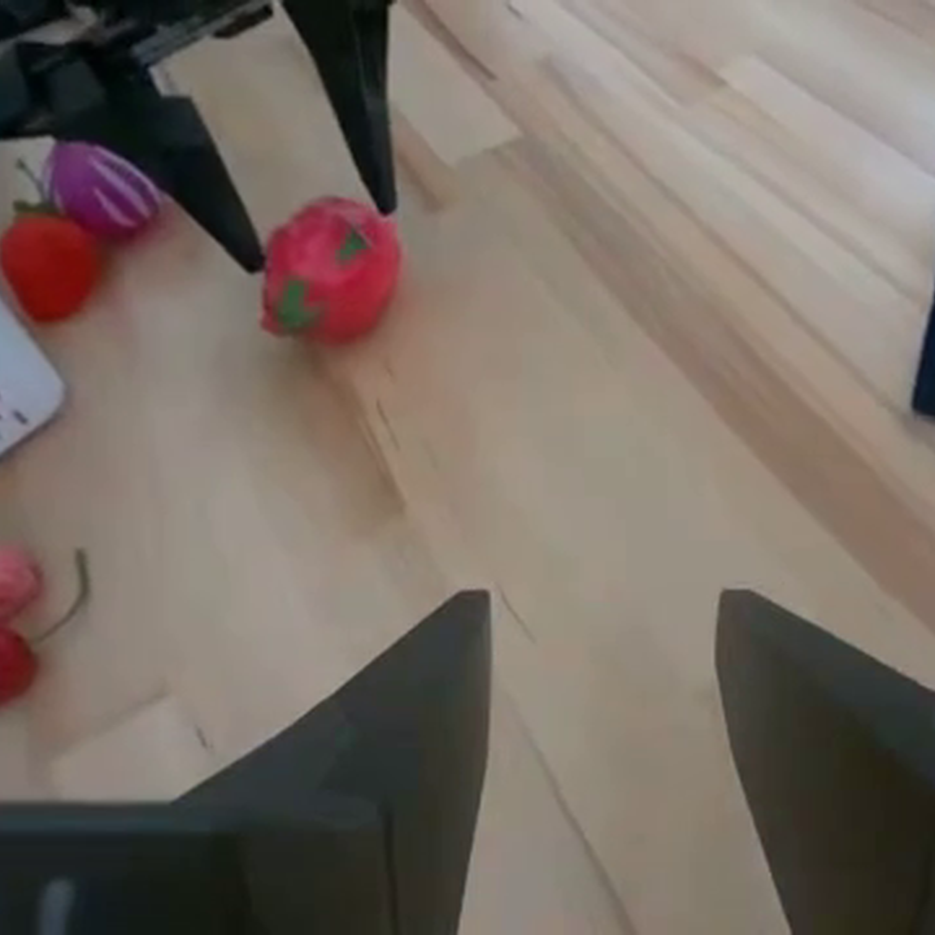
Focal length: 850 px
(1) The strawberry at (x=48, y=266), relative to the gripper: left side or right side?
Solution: Left for the strawberry at (x=48, y=266).
